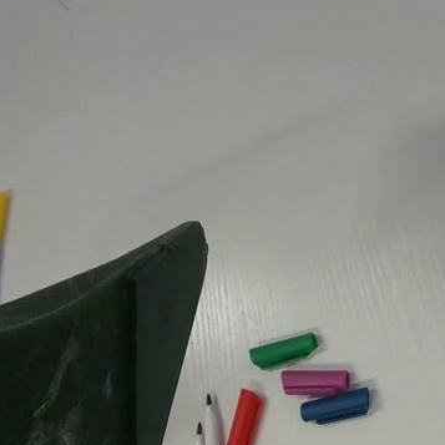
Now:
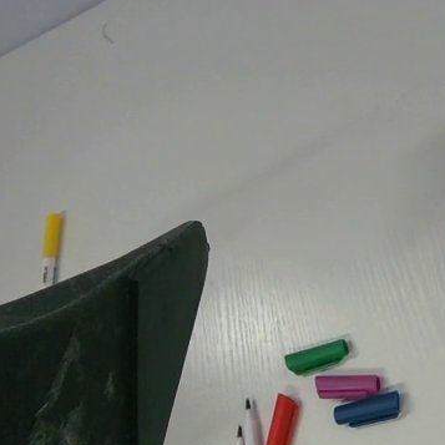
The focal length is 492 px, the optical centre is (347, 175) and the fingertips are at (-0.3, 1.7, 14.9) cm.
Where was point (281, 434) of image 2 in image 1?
[243, 431]
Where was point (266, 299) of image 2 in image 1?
[230, 289]
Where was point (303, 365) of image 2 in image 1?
[269, 359]
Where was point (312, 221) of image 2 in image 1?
[281, 209]
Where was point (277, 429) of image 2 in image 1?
[240, 426]
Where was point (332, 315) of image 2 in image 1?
[300, 307]
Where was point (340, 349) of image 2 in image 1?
[309, 343]
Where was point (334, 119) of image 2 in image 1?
[307, 103]
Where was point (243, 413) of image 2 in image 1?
[204, 409]
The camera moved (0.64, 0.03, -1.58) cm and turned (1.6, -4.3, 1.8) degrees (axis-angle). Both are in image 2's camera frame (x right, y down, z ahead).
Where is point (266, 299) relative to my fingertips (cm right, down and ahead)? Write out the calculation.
Same point in image 1: (230, 289)
Lens distortion: small
With the camera's turn undone = (230, 289) rotated by (-1.6, 4.3, -1.8) degrees = (272, 305)
Parallax in x = 272 - 266 = 6 px, too small to triangulate
Depth by eye ≈ 35.2 cm
Right of the camera = (x - centre x) × depth / focal length = (266 - 347) × 35.2 / 492 = -5.8 cm
Down from the camera = (y - centre y) × depth / focal length = (299 - 175) × 35.2 / 492 = 8.9 cm
Offset = (right, down, depth) - fingertips = (-5.8, 8.9, 35.2) - (-0.3, 1.7, 14.9) = (-5.5, 7.2, 20.3) cm
If I closed now, would that point be between the fingertips? no
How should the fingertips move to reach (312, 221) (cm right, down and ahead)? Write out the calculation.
Same point in image 1: (281, 209)
Lens distortion: small
With the camera's turn undone = (281, 209) rotated by (-1.6, 4.3, -1.8) degrees = (319, 224)
Parallax in x = 319 - 312 = 7 px, too small to triangulate
Depth by eye ≈ 36.3 cm
Right of the camera = (x - centre x) × depth / focal length = (312 - 347) × 36.3 / 492 = -2.6 cm
Down from the camera = (y - centre y) × depth / focal length = (221 - 175) × 36.3 / 492 = 3.4 cm
Offset = (right, down, depth) - fingertips = (-2.6, 3.4, 36.3) - (-0.3, 1.7, 14.9) = (-2.3, 1.7, 21.4) cm
If I closed now, would that point be between the fingertips? no
